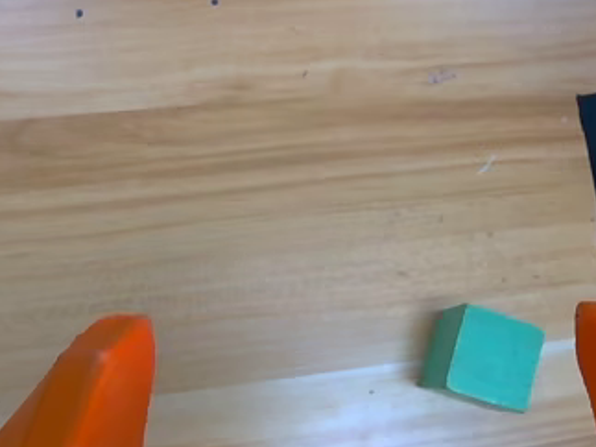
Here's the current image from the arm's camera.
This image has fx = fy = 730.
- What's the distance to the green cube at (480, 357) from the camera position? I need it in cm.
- 32.6 cm
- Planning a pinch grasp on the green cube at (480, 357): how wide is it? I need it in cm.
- 5.5 cm
